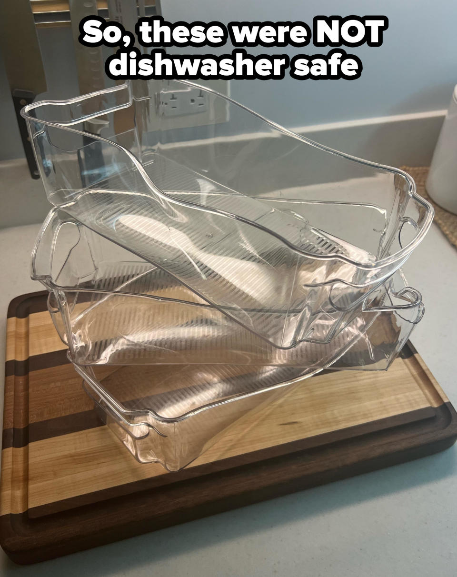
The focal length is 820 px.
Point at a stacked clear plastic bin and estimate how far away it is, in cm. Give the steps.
Pixel: (213, 260)
Edges: (51, 213), (418, 320)
Apparent size = sqrt((418 - 51)^2 + (320 - 213)^2) = 382 px
True size: about 33.6 cm
Distance = focal length * true size / apparent size = 820 * 33.6 / 382 = 72.1 cm
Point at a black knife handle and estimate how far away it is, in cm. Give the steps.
Pixel: (23, 130)
Edges: (19, 90), (33, 177)
Apparent size = sqrt((33 - 19)^2 + (177 - 90)^2) = 88 px
True size: about 9.7 cm
Distance = focal length * true size / apparent size = 820 * 9.7 / 88 = 90.4 cm
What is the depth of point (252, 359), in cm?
71.3
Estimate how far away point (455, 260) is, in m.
1.02
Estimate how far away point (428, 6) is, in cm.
99.8
